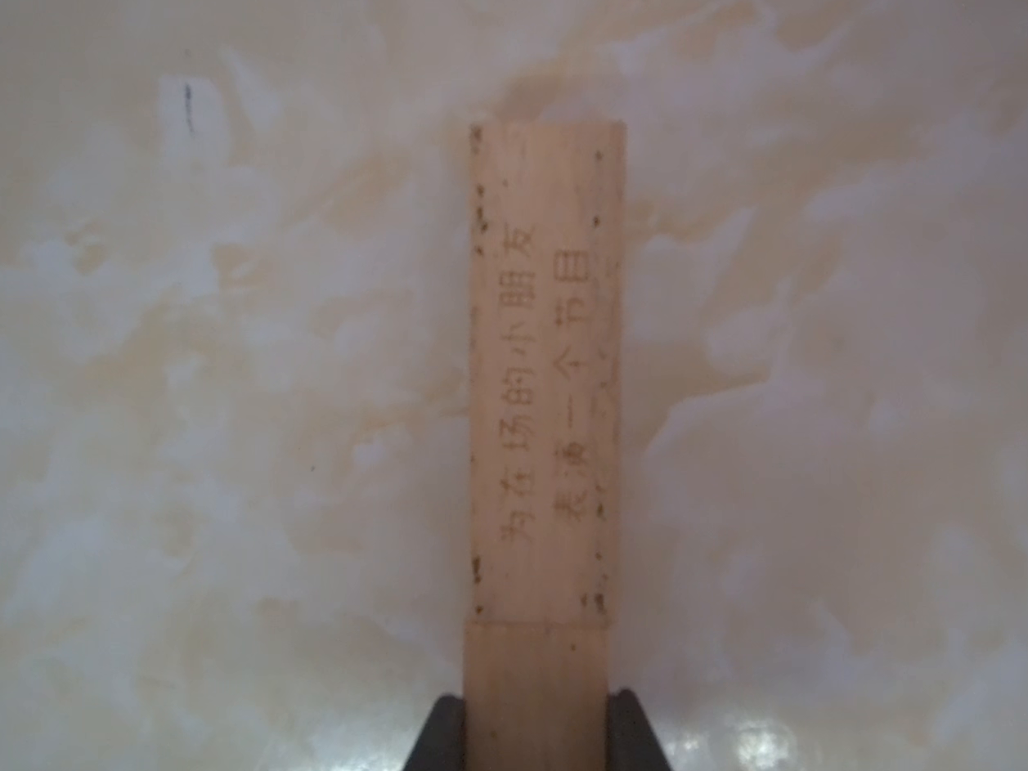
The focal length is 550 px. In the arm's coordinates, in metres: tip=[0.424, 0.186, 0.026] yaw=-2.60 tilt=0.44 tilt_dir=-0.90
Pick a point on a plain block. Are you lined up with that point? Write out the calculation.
Plain block: pixel (535, 656)
Going straight down, the gripper lands at: (526, 727)
Gap right in the image ≈ 0.002 m
Gap up in the image ≈ 0.015 m
Image right, in the arm's axes = (cos(yaw), sin(yaw)) = (cos(-2.60), sin(-2.60)) = (-0.857, -0.516)
Image up, in the arm's axes = (-sin(yaw), cos(yaw)) = (0.516, -0.857)
Move = gap right × image right + gap up × image up = 0.002 × (-0.857, -0.516) + 0.015 × (0.516, -0.857) = (0.006, -0.014) m
Target = tip + move = (0.424, 0.186) + (0.006, -0.014) = (0.430, 0.172) m
Length of the move = √(0.006² + (-0.014)²) = 0.015 m
Lined up (within 0.02 m)? 0.015 < 0.02, so yes
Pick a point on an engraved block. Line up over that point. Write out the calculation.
Engraved block: pixel (542, 363)
Going straight down, the gripper lands at: (526, 727)
Gap right in the image ≈ 0.003 m
Gap up in the image ≈ 0.059 m
Image right, in the arm's axes = (cos(yaw), sin(yaw)) = (cos(-2.60), sin(-2.60)) = (-0.857, -0.516)
Image up, in the arm's axes = (-sin(yaw), cos(yaw)) = (0.516, -0.857)
Move = gap right × image right + gap up × image up = 0.003 × (-0.857, -0.516) + 0.059 × (0.516, -0.857) = (0.028, -0.052) m
Target = tip + move = (0.424, 0.186) + (0.028, -0.052) = (0.452, 0.134) m
Length of the move = √(0.028² + (-0.052)²) = 0.059 m
Lined up before moving (within 0.02 m)? 0.059 ≥ 0.02, so no
